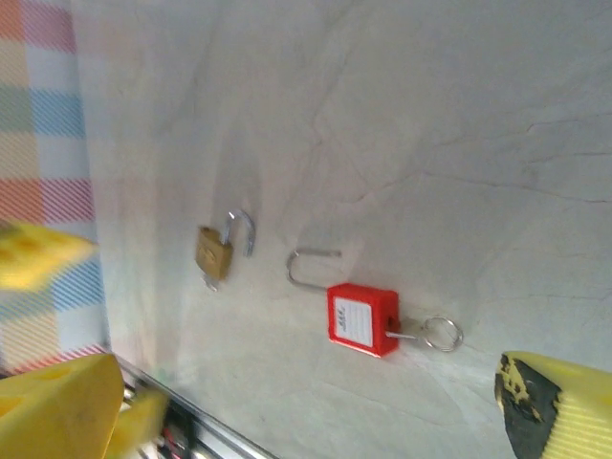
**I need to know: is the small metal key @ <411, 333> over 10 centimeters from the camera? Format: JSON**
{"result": true}

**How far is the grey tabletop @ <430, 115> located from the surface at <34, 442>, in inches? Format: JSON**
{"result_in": 8.5}

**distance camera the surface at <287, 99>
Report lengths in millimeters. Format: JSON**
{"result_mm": 298}

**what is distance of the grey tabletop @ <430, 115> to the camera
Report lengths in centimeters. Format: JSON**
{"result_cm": 21.3}

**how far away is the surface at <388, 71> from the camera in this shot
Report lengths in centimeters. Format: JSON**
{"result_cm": 23.0}

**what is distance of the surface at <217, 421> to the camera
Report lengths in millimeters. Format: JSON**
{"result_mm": 441}

